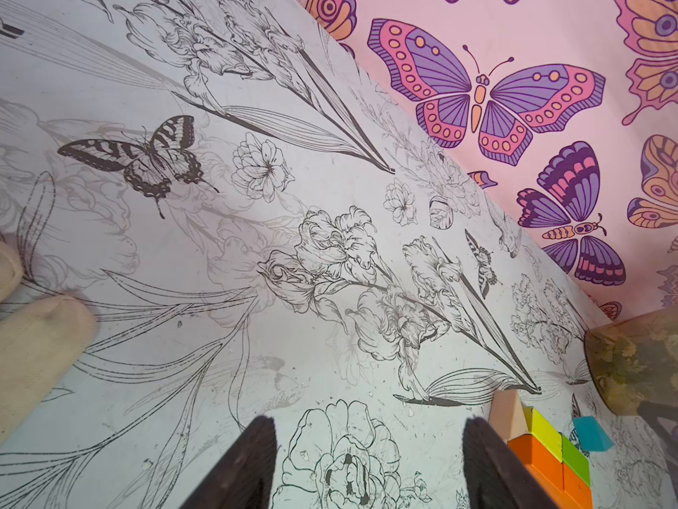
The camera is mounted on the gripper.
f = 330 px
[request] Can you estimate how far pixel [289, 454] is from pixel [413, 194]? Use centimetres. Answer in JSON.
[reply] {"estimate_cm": 30.8}
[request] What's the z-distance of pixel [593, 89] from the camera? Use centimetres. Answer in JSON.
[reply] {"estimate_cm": 42.2}
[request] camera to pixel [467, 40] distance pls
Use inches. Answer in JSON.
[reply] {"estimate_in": 16.8}
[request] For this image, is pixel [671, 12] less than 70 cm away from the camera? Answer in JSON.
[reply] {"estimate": true}
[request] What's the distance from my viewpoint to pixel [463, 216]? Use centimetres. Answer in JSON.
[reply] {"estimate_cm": 47.7}
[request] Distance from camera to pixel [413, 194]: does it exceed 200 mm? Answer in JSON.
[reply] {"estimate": true}
